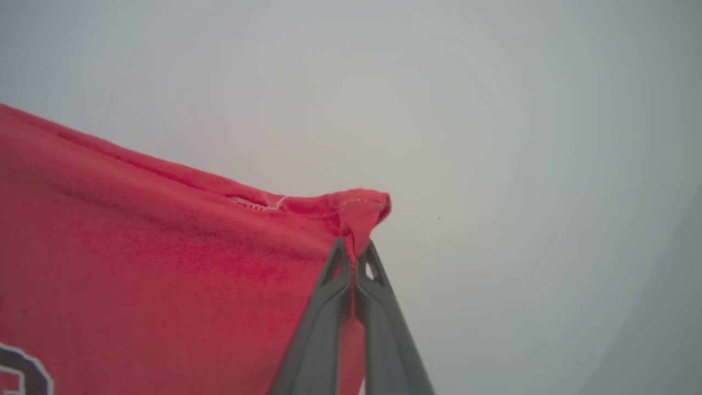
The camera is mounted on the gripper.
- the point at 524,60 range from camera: 14.4 inches.
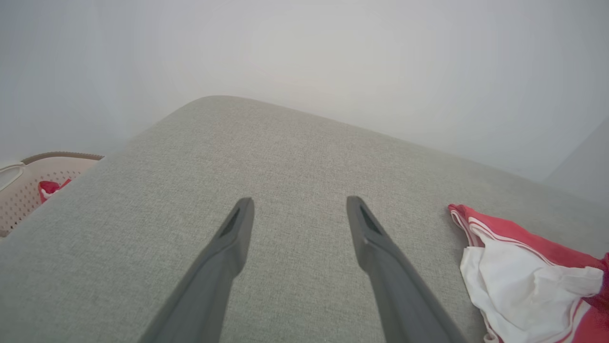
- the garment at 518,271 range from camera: 9.2 inches.
